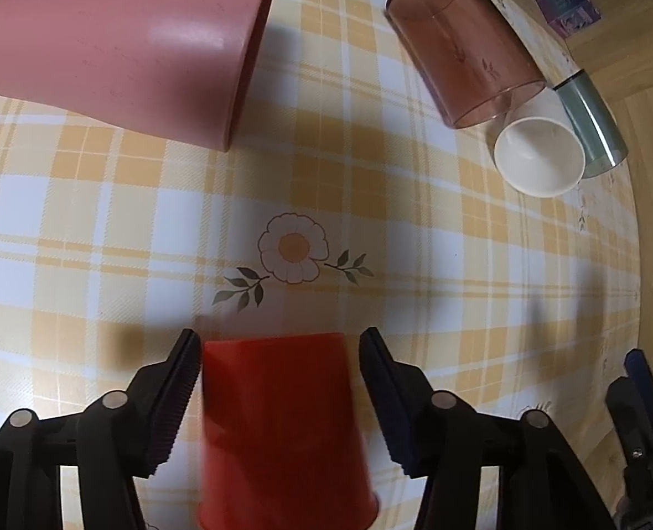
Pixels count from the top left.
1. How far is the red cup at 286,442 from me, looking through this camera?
About 8.9 cm
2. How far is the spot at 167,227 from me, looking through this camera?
About 12.0 cm
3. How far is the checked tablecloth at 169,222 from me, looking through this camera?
About 12.0 cm
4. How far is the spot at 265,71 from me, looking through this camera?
About 14.1 cm
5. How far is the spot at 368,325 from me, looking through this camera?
About 15.4 cm
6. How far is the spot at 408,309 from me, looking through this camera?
About 16.4 cm
